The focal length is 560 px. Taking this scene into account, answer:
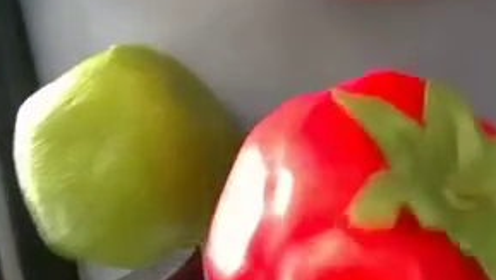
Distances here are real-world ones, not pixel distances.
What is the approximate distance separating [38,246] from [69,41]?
0.207 feet

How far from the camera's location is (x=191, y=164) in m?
0.127

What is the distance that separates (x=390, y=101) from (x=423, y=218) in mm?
20

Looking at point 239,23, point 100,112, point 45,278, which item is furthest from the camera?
point 45,278

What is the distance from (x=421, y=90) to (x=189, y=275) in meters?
0.051

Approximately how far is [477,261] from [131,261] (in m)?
0.084

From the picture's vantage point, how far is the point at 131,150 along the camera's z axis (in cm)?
12.3

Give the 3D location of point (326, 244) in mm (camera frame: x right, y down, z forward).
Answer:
(11, 14, 75)

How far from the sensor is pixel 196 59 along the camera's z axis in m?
0.161

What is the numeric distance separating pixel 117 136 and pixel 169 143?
0.41 inches

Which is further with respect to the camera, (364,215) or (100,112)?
(100,112)

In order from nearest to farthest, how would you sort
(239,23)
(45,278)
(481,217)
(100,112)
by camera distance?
(481,217) < (100,112) < (239,23) < (45,278)

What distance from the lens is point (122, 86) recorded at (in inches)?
4.95

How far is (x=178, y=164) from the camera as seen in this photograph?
0.125m

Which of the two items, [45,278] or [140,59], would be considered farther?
[45,278]

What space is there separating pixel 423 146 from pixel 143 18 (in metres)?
0.114

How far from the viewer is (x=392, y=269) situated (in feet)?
0.231

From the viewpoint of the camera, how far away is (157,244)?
0.422 feet

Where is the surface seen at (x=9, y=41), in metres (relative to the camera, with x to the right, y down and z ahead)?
(-0.074, -0.030, 0.191)

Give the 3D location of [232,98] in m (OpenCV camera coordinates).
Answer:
(-0.004, -0.011, 0.155)

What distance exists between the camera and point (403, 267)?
70mm

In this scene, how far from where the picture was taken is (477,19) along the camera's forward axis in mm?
123
